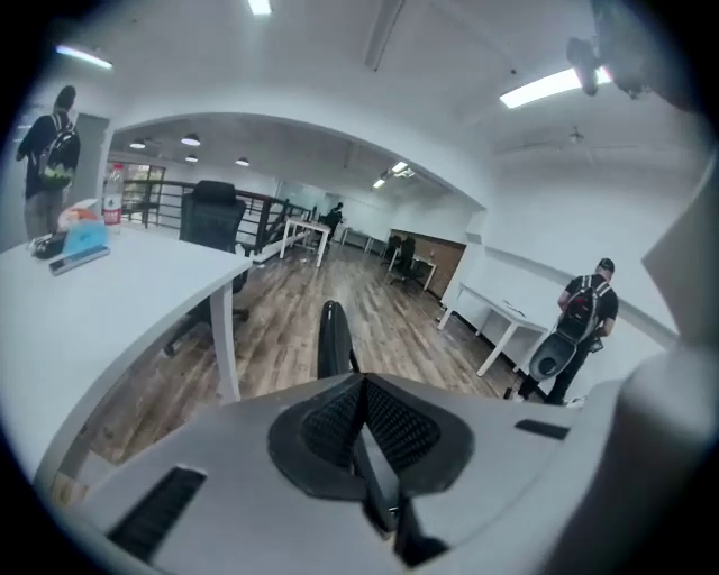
Query: From where this photo was taken, how far away is the point at column 297, row 374 in metres?
Result: 0.99
Query: camera to the point at column 297, row 256 distance pls
I need it in metres.
Result: 3.43
Query: For this photo, is the point at column 452, row 291 or the point at column 471, row 233 closer to the camera?
Result: point at column 471, row 233
Query: Please tell me whether the point at column 274, row 275 or the point at column 339, row 184 is farther from the camera.
Result: point at column 339, row 184
Query: Could you work out the distance between the point at column 452, row 291 and the point at column 471, row 233 in metres?
Result: 1.23
